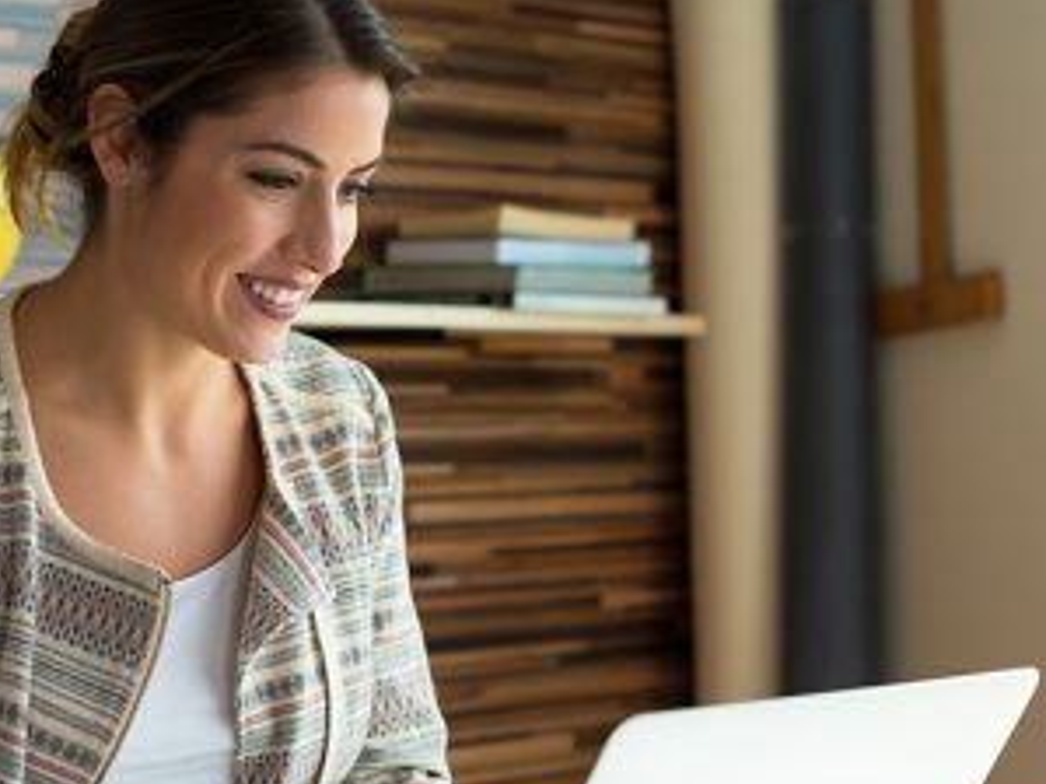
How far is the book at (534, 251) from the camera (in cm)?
374.6
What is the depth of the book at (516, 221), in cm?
374.8
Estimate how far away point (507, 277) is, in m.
3.736
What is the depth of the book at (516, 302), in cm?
374.7
